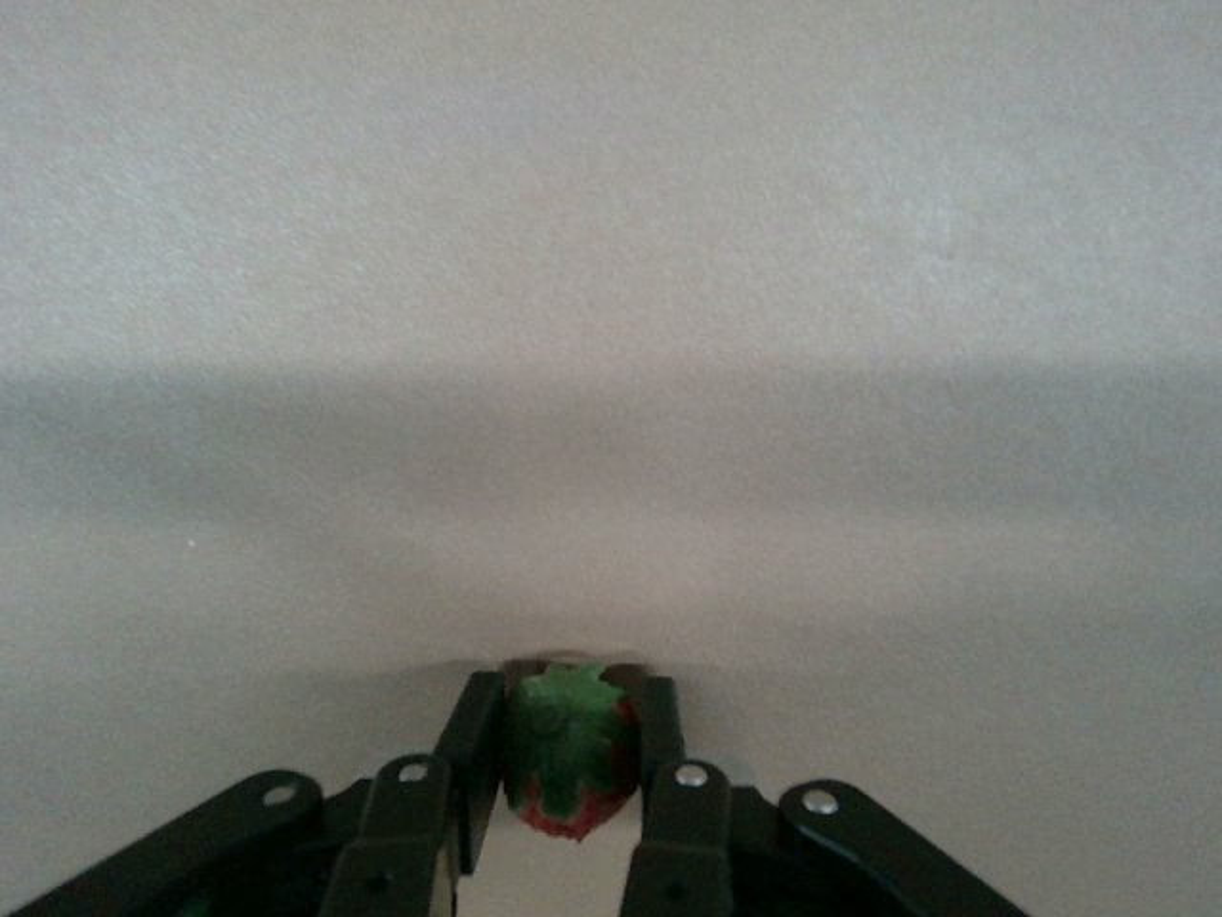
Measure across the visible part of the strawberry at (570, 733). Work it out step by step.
Real size ≈ 3.2 cm
Edge pixels: (570, 665), (570, 837)
Size in the image = 837 − 665 = 172 px
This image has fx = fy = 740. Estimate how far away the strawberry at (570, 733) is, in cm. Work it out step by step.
Depth = focal length × real size ÷ size in the image = 740 × 3.2 ÷ 172 = 13.8 cm
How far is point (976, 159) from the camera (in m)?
0.142
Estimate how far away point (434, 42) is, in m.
0.137
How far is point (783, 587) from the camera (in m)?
0.156
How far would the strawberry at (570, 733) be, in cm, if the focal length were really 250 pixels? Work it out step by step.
Depth = focal length × real size ÷ size in the image = 250 × 3.2 ÷ 172 = 4.7 cm
